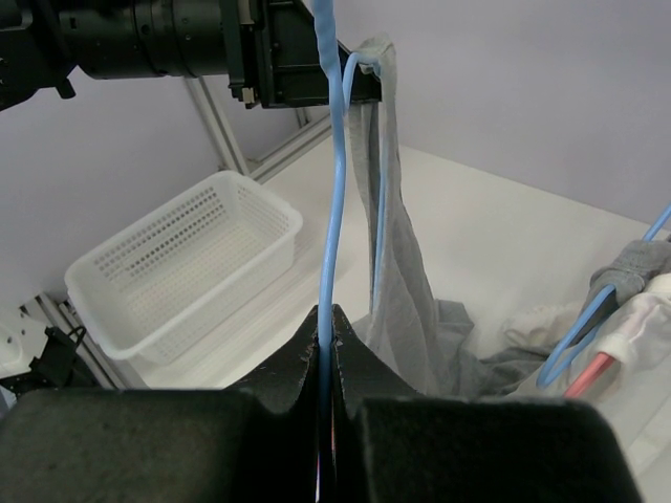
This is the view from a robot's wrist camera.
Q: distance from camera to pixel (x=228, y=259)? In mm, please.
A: Roughly 777 mm
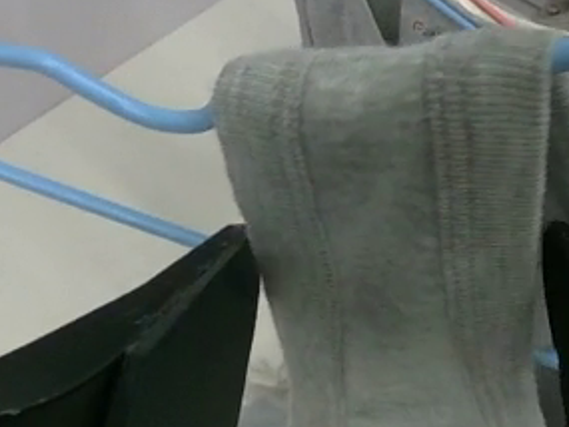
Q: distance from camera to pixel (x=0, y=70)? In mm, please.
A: Roughly 648 mm
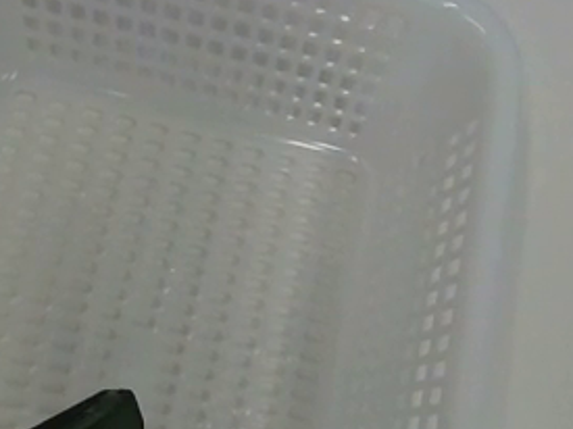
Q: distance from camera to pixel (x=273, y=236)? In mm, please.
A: Roughly 405 mm
